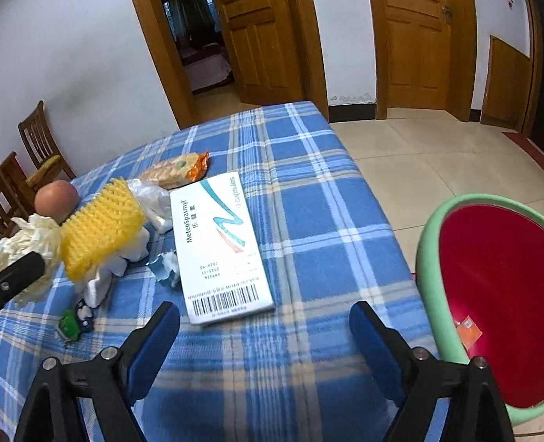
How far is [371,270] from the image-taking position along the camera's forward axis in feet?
0.455

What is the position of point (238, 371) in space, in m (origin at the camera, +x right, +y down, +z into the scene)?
(-0.018, 0.082, 0.111)

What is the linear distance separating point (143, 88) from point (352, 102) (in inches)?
52.98

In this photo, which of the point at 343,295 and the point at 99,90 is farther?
the point at 99,90

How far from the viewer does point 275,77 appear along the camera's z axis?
5.313ft

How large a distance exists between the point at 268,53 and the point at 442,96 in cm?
150.2

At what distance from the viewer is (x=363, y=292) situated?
0.130 m

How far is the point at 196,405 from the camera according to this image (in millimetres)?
99

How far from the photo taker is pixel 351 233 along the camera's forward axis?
16.1 cm

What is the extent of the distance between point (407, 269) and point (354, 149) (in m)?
1.243

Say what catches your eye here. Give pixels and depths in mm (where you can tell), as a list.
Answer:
- green-rimmed red bin (431,249): 154 mm
- snack wrapper (179,167): 229 mm
- small crumpled wrapper (165,267): 151 mm
- yellow foam net (101,230)

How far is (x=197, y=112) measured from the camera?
153.5 centimetres

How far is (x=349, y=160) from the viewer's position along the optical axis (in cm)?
21.7

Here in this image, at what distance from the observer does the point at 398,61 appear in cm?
131.8

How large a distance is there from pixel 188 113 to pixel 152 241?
4.758ft

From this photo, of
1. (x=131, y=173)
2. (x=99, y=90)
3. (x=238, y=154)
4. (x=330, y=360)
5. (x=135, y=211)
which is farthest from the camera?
(x=99, y=90)

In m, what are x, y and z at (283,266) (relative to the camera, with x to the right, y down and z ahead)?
(0.008, 0.029, 0.153)

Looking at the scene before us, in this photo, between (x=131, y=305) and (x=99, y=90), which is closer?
(x=131, y=305)
